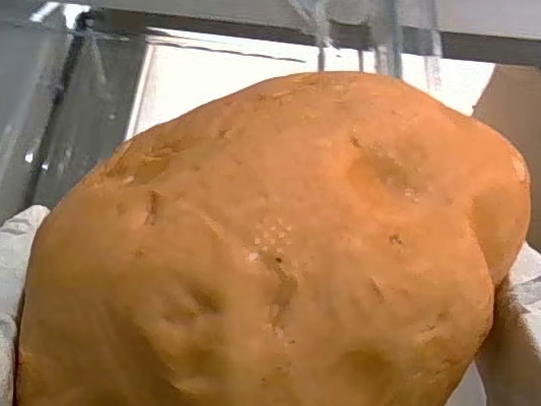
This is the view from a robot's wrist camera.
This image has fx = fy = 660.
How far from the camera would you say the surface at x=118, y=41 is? 50 centimetres
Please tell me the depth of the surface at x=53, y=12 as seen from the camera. 48 centimetres
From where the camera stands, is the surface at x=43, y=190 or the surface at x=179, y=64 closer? the surface at x=43, y=190
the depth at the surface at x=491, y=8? 53 centimetres
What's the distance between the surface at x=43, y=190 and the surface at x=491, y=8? 36 centimetres
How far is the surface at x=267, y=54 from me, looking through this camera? 52 centimetres
